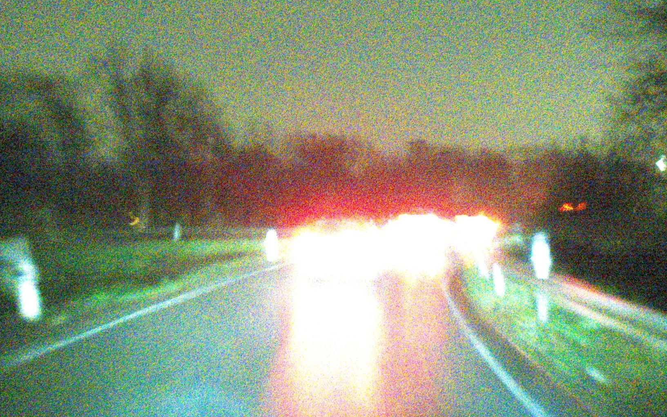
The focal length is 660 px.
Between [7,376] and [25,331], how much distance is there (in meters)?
2.72

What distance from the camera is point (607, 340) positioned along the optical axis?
7.88 m

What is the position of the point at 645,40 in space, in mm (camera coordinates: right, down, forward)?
(4813, -2468, 10171)

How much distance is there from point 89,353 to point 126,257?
22.2 m

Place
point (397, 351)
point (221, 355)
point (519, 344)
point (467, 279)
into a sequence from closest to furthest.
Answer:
1. point (221, 355)
2. point (397, 351)
3. point (519, 344)
4. point (467, 279)

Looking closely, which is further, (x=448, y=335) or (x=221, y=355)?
(x=448, y=335)

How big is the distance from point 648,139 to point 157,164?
127ft

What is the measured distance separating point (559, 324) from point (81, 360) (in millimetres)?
6216

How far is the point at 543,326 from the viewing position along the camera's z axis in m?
9.25

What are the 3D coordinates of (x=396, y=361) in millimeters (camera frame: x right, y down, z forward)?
(697, 1608, 7248)

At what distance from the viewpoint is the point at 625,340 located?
7.37 meters

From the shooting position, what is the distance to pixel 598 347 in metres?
7.38

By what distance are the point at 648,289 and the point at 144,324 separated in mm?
10531

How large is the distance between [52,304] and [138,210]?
43.3 metres

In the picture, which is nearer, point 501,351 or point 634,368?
point 634,368

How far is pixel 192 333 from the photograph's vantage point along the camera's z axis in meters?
8.79

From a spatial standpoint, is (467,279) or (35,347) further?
(467,279)

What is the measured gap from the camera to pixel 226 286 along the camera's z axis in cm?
1451

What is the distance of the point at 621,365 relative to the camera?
21.5 ft

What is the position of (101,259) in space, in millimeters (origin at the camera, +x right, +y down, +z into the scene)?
(-9600, 2011, 27342)

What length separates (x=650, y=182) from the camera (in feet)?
44.4

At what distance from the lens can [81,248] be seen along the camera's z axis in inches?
1226

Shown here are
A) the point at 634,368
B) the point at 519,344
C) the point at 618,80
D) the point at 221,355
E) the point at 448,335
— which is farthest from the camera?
the point at 618,80
